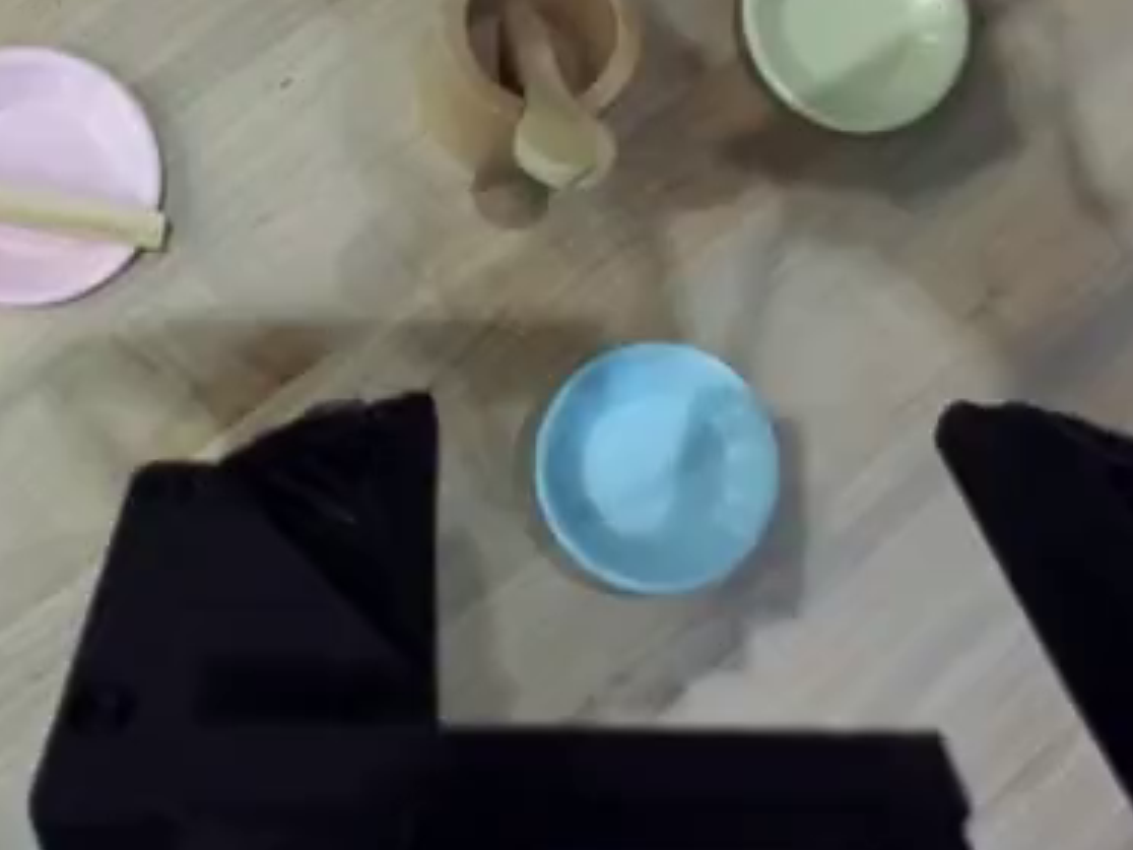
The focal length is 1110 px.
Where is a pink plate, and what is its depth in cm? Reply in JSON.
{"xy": [19, 120], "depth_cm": 34.2}
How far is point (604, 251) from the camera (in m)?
0.366
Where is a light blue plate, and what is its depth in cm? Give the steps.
Pixel: (656, 464)
Opposite edges: (657, 345), (657, 592)
Apparent size = 592 - 345 = 247 px
Physical size ≈ 7.8 cm
Distance = focal length × physical size / apparent size = 1110 × 7.8 / 247 = 35.1 cm
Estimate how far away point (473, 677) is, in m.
0.349
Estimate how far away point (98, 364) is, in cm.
34.3
